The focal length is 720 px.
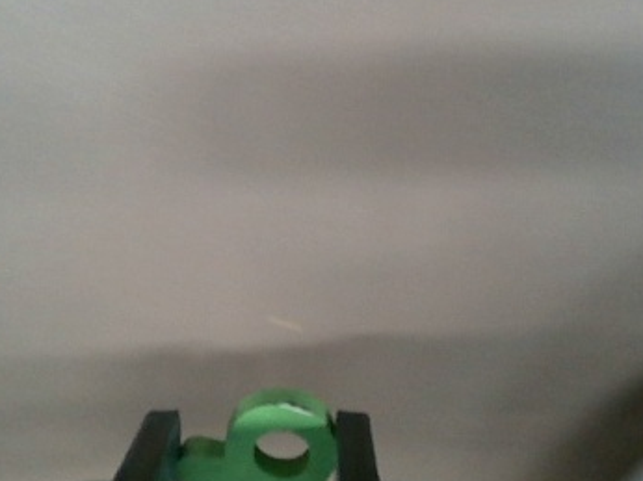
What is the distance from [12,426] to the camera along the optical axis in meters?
0.205

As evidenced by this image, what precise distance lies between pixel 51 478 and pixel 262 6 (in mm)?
146

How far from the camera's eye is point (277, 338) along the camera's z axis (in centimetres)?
19.9

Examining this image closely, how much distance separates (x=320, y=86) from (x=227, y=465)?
0.091m

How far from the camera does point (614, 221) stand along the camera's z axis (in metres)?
0.191

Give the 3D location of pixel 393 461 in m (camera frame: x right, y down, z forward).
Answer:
(0.020, 0.063, 0.211)

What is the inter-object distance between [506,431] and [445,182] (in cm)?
7.5

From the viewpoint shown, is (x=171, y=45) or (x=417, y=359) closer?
(x=171, y=45)

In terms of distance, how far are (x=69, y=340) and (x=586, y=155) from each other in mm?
146

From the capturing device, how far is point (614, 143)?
0.185m

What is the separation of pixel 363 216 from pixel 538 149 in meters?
0.048

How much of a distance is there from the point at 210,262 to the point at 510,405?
0.093m

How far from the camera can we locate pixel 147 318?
0.196 metres

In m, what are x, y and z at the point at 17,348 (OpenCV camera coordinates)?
(-0.084, 0.029, 0.198)

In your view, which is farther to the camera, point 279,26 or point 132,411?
point 132,411

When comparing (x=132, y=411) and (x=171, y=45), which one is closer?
(x=171, y=45)

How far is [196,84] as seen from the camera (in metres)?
0.178

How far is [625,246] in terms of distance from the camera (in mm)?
193

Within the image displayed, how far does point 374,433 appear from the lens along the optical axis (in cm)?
20.8

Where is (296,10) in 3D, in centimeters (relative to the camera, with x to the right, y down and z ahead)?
(-0.6, -5.7, 17.3)

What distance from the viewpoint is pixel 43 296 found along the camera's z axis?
7.62 inches
